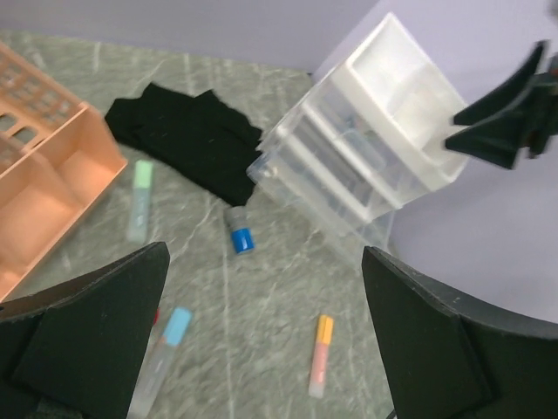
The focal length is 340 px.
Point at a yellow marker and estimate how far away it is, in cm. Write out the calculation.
Location: (316, 388)
Edge pixels: (315, 396), (327, 316)
Size in pixels = sqrt((327 - 315)^2 + (396 - 316)^2) = 81 px
Actual size ≈ 11.4 cm
Distance from the camera = focal length * actual size / size in pixels = 340 * 11.4 / 81 = 47.9 cm
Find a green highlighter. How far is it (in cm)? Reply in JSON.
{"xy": [138, 224], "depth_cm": 42.4}
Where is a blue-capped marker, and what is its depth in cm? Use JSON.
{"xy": [235, 216], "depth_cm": 51.8}
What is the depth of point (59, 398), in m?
0.078
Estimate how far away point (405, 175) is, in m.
0.518
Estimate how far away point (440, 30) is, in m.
0.631
